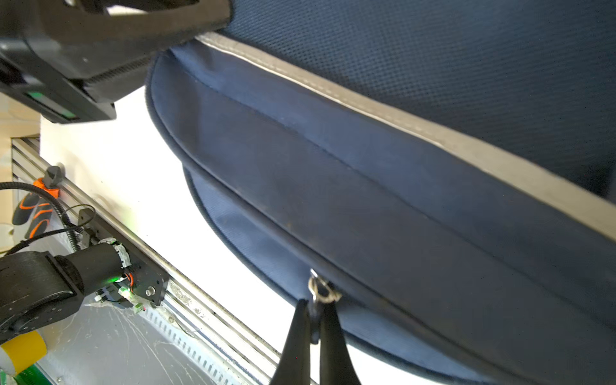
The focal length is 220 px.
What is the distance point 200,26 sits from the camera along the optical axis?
0.294 ft

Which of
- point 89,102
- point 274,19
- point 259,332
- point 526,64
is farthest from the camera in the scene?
point 259,332

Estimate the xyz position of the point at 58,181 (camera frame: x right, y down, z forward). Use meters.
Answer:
(-0.445, -0.010, 0.376)

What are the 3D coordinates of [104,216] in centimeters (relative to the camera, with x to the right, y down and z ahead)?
(-35.2, 4.5, 36.2)

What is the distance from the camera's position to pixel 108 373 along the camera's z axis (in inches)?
17.90

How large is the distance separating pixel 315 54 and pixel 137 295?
0.453 m

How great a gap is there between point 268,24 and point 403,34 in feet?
0.172

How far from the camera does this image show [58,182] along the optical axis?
0.376 metres

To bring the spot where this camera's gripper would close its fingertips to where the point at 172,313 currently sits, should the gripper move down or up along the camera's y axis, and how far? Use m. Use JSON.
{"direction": "down", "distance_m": 0.140}

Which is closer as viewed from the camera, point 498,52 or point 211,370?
point 498,52

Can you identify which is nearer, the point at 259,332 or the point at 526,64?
the point at 526,64

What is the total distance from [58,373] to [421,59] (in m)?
0.936

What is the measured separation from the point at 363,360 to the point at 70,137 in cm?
54.2

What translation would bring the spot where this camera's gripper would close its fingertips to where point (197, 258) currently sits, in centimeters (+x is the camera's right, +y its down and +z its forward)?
(-16.9, 4.7, 22.0)

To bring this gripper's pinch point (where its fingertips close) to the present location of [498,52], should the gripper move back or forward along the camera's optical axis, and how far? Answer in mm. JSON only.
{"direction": "back", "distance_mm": 28}

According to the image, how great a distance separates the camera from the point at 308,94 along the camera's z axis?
0.078 m

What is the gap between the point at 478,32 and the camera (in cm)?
6.8

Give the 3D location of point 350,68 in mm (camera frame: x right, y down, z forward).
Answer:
(13, -39, 75)

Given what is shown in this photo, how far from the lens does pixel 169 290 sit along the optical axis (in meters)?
0.344

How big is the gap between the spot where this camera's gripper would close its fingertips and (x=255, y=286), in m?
0.223

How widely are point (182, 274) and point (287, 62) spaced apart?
0.363 meters

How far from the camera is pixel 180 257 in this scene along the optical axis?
0.326 m

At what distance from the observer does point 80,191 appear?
0.377 metres

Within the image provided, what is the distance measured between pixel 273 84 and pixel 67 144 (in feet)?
1.591

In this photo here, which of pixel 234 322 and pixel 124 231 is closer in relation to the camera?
pixel 234 322

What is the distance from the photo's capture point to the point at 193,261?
31.9 cm

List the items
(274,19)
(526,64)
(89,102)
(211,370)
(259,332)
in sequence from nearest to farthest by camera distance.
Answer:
1. (526,64)
2. (274,19)
3. (89,102)
4. (259,332)
5. (211,370)
